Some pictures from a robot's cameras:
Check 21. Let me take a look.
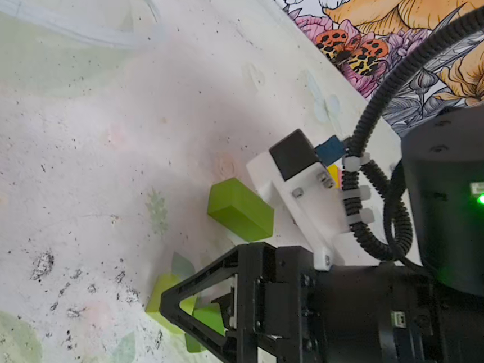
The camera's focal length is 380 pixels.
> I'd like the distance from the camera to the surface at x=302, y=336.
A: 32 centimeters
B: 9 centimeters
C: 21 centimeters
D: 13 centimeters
C
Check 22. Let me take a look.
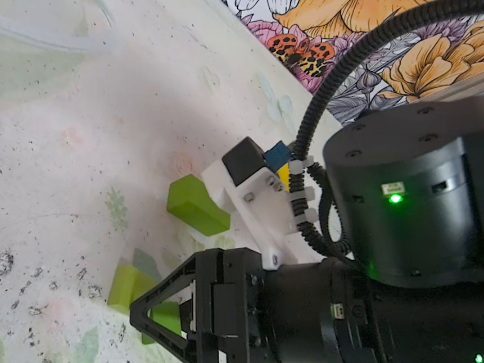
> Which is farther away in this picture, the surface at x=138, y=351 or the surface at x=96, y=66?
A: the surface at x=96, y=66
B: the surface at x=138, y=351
A
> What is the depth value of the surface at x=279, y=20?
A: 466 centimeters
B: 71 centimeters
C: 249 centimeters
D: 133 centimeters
B
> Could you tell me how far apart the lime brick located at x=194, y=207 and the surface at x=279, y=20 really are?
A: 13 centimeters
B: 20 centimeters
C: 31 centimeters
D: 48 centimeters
D
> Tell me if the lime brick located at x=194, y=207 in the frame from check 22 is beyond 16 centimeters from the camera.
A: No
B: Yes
B
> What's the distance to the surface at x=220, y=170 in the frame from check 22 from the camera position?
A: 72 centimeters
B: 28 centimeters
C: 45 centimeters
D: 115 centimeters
B
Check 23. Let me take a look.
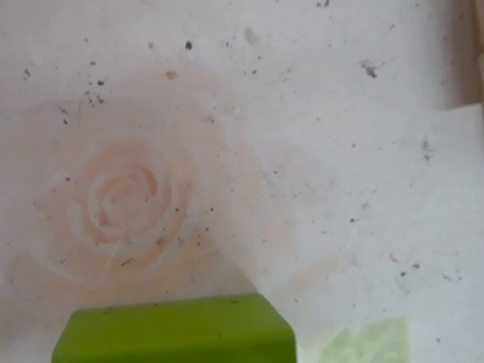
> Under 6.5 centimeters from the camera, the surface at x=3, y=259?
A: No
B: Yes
A
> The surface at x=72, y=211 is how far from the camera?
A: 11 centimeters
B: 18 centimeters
A
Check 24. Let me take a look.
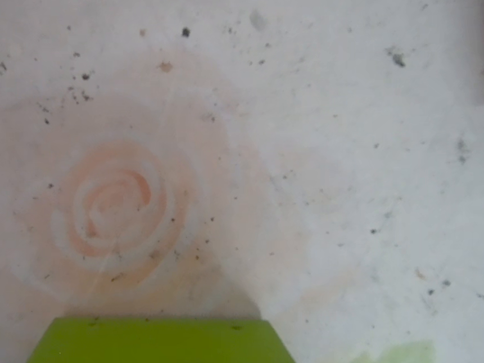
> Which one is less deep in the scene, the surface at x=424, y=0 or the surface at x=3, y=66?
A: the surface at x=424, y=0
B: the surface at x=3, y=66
B
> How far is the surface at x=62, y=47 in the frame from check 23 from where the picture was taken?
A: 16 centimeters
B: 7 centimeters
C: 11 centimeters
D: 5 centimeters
C
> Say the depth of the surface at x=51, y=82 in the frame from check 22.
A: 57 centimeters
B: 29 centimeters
B
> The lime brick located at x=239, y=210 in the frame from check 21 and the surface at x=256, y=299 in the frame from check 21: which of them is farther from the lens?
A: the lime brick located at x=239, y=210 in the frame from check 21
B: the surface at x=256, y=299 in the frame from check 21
A
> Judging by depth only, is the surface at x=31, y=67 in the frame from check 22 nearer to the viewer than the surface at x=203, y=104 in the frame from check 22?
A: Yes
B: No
A
